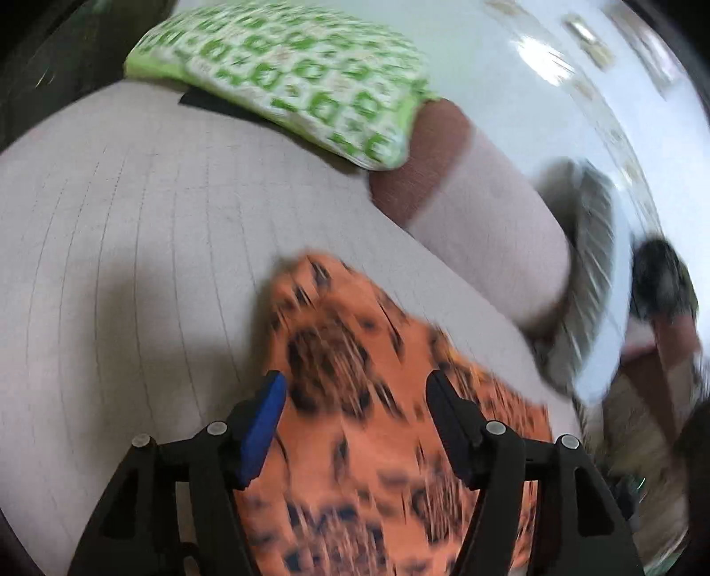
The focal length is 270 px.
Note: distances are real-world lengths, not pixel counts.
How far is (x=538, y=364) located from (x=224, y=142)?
68.3 cm

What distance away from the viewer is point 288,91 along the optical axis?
0.874 ft

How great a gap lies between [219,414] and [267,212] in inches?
7.31

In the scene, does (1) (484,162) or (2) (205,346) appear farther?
(1) (484,162)

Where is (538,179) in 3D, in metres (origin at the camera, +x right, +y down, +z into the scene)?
(0.531, -0.361, 0.587)

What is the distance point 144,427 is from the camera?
109 millimetres

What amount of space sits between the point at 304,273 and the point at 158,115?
0.300 meters

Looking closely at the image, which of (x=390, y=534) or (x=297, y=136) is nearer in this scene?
(x=390, y=534)

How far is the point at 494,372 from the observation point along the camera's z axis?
0.343 m

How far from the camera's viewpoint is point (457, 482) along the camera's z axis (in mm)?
177

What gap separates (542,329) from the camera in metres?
0.529

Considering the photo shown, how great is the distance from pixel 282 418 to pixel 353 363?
57 millimetres

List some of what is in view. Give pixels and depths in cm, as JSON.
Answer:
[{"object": "green patterned pillow", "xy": [289, 75], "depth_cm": 25.2}]

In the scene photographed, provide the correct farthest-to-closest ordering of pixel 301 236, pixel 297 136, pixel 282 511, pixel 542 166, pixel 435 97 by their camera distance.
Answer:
pixel 542 166 > pixel 435 97 > pixel 297 136 > pixel 301 236 > pixel 282 511

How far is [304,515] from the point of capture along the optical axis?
0.351ft

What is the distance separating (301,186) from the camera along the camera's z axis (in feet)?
0.952

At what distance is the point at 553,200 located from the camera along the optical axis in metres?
0.611

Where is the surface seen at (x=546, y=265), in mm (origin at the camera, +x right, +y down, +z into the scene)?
(393, -80, 451)
